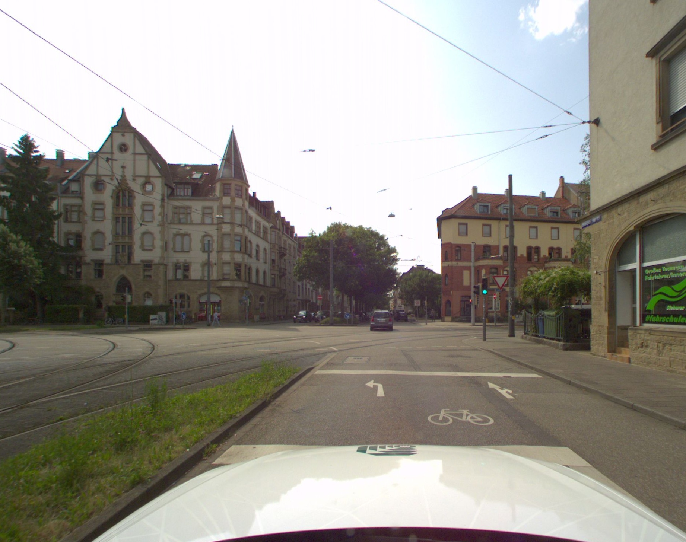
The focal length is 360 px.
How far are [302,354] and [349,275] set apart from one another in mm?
31017

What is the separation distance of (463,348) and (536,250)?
4508 centimetres

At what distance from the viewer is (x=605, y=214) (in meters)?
10.3

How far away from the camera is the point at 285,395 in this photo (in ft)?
20.9

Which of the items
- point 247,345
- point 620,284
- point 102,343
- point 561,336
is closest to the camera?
point 620,284

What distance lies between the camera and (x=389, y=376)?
790 centimetres

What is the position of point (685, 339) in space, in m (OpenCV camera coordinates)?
(7.52, 1.47, 7.08)

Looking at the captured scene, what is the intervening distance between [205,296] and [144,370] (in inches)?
1281

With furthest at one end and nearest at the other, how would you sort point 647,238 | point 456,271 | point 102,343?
point 456,271 > point 102,343 > point 647,238

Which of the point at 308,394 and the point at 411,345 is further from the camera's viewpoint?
the point at 411,345

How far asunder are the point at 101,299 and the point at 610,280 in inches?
2087

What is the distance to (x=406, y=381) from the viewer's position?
7361 millimetres

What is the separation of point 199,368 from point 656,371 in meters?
11.3

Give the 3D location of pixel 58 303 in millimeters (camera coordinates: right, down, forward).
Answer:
(-31718, 3890, 44274)

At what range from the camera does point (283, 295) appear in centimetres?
6613

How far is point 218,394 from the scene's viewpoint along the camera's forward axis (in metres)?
5.67

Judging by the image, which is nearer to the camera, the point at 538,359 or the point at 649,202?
the point at 649,202

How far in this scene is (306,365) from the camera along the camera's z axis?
31.5 feet

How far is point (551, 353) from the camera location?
11.4 m

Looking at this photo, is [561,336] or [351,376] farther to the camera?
[561,336]

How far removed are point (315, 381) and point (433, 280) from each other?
6435 cm

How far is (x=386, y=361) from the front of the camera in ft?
34.5

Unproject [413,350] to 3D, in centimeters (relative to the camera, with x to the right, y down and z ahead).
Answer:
(273, 302, 1342)
